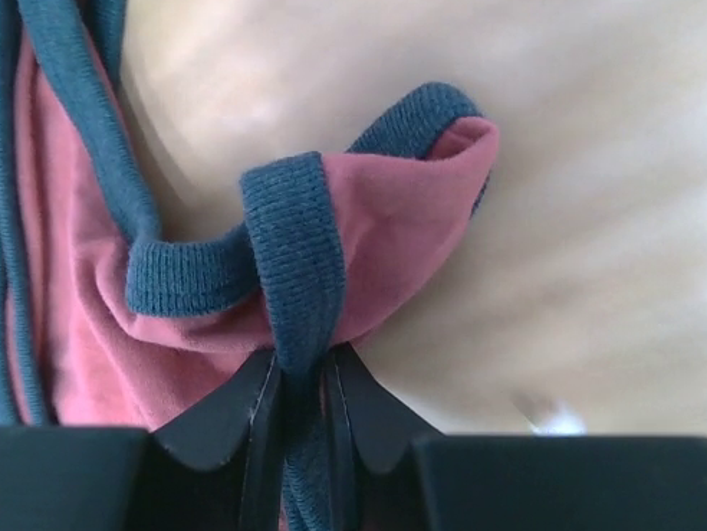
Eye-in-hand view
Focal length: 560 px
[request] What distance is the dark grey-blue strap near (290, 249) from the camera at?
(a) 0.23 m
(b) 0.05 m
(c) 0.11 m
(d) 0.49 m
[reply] c
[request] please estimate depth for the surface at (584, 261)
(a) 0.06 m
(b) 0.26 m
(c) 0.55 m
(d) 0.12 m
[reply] d
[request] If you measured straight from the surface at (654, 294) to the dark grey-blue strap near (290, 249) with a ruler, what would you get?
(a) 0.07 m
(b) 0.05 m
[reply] a
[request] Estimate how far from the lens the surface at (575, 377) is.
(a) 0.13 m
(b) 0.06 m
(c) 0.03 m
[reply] a
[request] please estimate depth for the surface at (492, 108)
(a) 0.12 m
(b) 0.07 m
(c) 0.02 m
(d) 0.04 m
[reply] a
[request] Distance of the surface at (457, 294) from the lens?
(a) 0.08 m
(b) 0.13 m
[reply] b
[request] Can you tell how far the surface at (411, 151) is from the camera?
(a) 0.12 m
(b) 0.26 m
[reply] a
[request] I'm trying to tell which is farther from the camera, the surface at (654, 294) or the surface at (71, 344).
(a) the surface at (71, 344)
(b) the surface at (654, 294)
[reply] a
